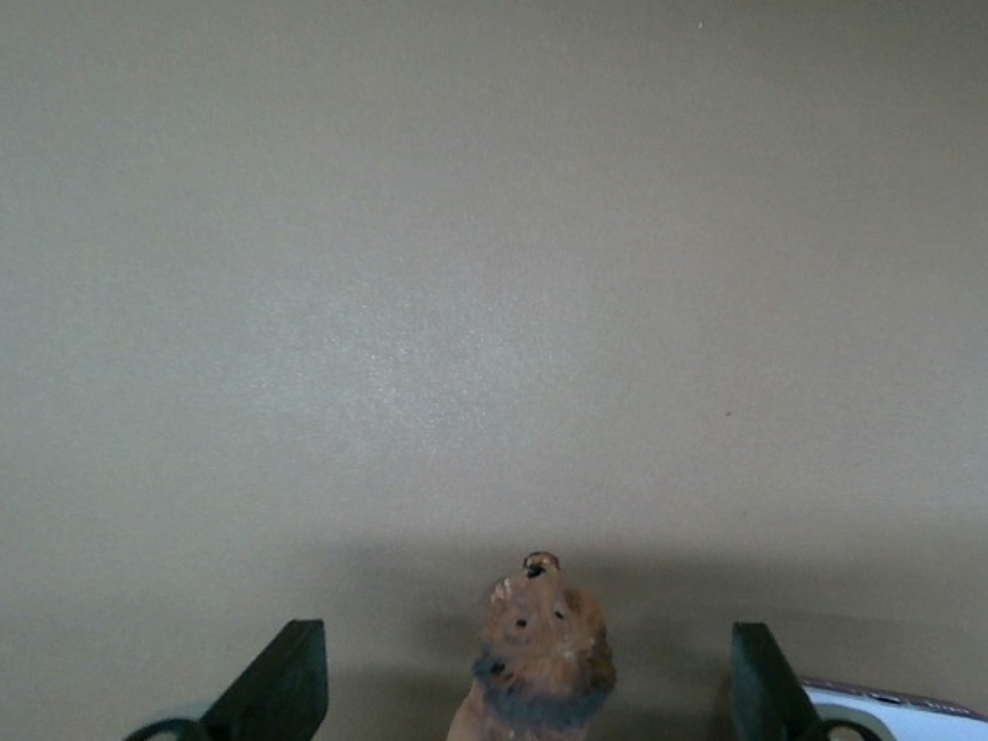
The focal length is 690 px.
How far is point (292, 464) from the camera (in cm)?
21.4
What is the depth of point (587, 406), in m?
0.22
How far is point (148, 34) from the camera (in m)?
0.23
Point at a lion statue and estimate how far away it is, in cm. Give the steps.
Location: (532, 697)
Edges: (473, 666), (602, 706)
Span in pixels = sqrt((602 - 473)**2 + (706 - 666)**2) = 135 px
True span ~ 3.2 cm
Depth = focal length * true span / span in pixels = 690 * 3.2 / 135 = 16.4 cm
